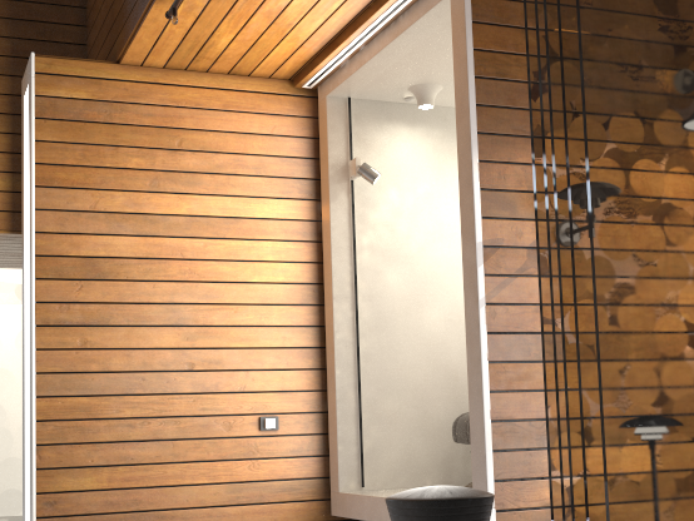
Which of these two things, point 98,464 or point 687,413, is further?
point 98,464

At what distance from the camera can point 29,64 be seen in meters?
6.63

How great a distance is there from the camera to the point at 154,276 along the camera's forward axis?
6.61m

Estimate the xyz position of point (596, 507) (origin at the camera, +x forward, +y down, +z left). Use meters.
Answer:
(2.40, 0.54, -0.55)

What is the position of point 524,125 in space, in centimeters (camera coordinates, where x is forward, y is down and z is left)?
(529, -64, -84)

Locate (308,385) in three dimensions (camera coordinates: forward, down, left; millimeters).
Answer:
(6851, 772, 236)

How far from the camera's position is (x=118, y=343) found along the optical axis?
21.2 feet

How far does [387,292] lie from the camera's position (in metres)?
6.94

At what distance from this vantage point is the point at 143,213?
666 cm

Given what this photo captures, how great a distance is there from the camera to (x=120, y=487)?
634 centimetres

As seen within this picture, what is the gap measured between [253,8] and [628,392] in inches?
159

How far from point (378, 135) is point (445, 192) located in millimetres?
569

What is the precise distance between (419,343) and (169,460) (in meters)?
1.70

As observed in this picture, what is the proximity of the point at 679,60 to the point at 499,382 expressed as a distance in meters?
2.66

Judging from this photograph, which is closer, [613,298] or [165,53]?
[613,298]

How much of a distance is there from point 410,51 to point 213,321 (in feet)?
6.47

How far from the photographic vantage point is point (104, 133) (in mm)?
6627

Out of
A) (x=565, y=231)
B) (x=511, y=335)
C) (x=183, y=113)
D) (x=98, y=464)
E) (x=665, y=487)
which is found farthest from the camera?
(x=183, y=113)

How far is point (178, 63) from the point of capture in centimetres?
675

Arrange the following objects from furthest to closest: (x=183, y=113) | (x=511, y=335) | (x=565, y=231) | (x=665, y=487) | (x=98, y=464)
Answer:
(x=183, y=113)
(x=98, y=464)
(x=511, y=335)
(x=565, y=231)
(x=665, y=487)

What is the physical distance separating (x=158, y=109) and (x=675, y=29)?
462 centimetres

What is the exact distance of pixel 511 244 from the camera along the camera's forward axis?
203 inches
